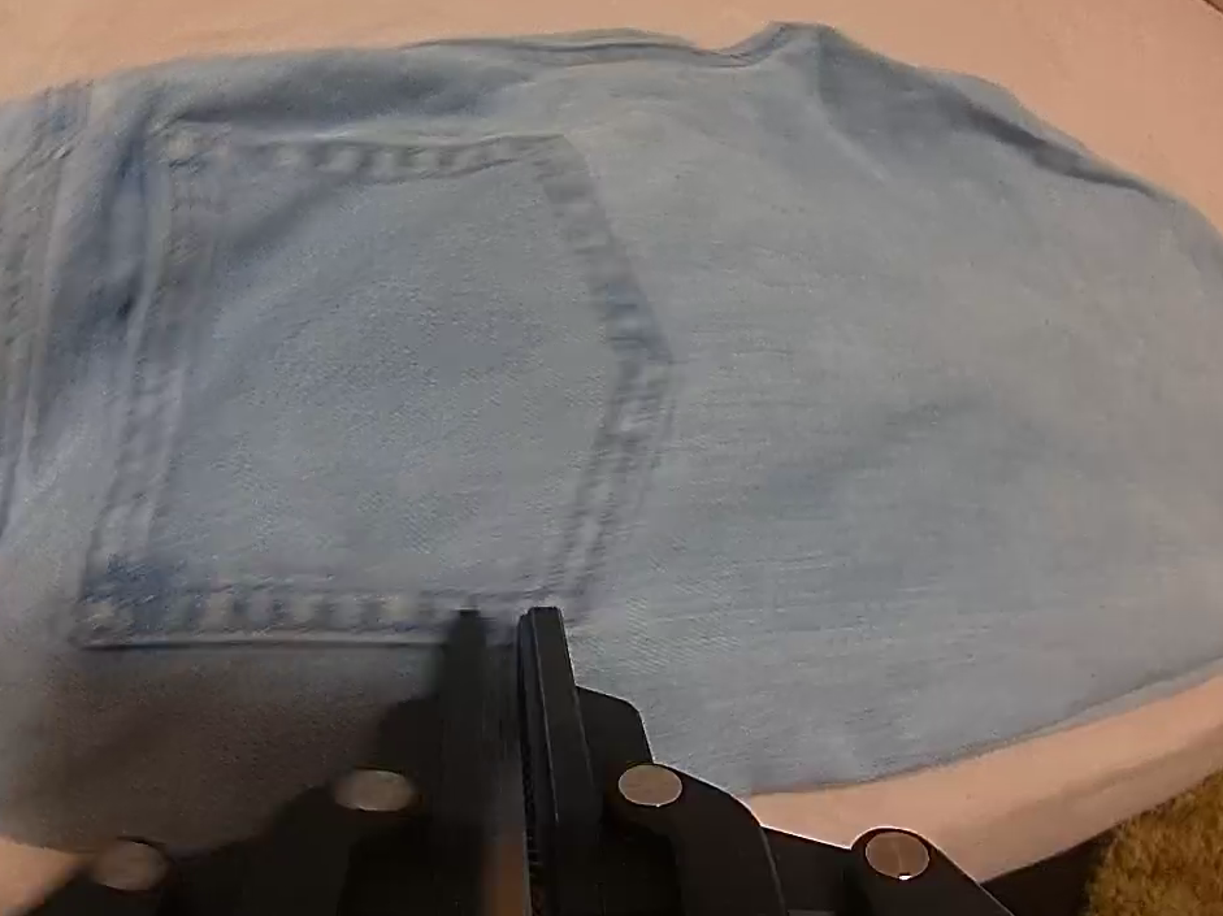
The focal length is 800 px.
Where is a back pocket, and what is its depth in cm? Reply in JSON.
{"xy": [397, 382], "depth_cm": 13.0}
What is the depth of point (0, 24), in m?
0.201
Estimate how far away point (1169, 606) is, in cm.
15.9
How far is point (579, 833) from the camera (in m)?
0.072
